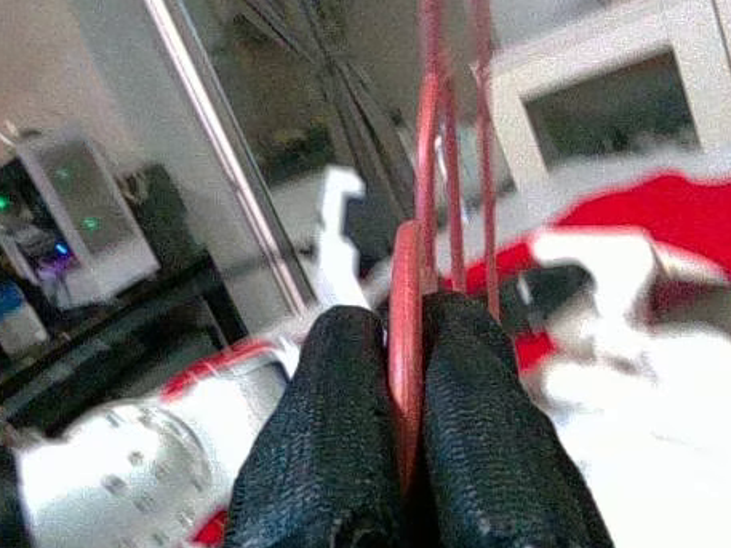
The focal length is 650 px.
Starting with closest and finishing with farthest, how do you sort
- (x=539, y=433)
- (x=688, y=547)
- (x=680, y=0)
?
(x=539, y=433), (x=688, y=547), (x=680, y=0)

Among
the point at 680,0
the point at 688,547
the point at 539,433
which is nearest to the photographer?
the point at 539,433

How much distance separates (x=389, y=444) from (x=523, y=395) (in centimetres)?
1.6

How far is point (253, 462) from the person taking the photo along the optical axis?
0.211 ft

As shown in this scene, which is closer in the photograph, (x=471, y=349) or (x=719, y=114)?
(x=471, y=349)

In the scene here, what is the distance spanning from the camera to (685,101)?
101.1 centimetres

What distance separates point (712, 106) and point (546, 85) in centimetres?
25.0

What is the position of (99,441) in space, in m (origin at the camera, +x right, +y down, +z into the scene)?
(-0.109, 0.069, 0.259)

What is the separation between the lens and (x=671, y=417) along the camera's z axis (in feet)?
0.878

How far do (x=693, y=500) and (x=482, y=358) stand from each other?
185mm

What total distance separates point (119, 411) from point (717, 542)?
0.749ft

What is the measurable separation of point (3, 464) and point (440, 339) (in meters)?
0.233

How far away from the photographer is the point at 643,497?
0.228 meters

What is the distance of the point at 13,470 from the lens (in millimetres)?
246

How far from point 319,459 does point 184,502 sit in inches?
9.08

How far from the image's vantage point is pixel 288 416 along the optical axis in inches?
2.63

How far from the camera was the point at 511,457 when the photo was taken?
0.062 meters

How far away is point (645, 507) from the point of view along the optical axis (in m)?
0.223

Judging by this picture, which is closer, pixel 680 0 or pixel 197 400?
pixel 197 400

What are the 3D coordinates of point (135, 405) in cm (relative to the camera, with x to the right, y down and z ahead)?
(-10.2, 5.8, 28.0)

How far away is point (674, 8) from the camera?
0.965 metres

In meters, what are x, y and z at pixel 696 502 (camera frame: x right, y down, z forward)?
(0.109, 0.076, 0.219)
